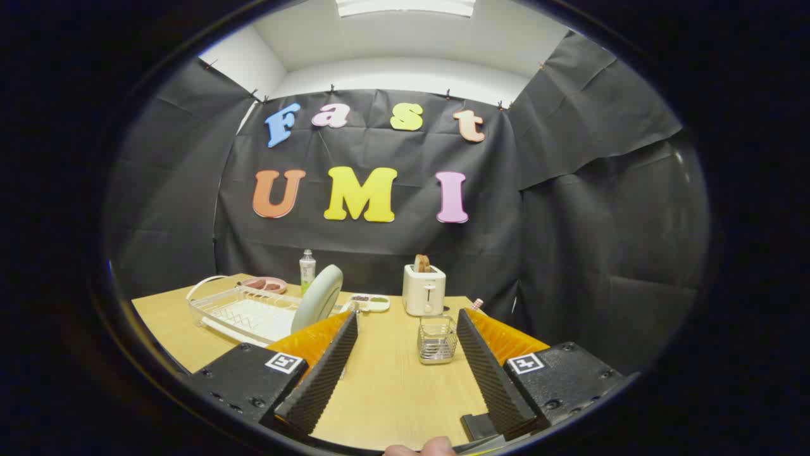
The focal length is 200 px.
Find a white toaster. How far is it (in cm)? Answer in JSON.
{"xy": [423, 284], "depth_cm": 62.2}
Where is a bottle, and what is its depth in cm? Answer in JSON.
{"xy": [307, 261], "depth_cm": 66.2}
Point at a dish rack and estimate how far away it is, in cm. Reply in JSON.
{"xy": [266, 309], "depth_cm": 45.2}
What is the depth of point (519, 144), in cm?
99.8
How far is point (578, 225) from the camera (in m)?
0.607
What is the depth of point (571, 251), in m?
0.637
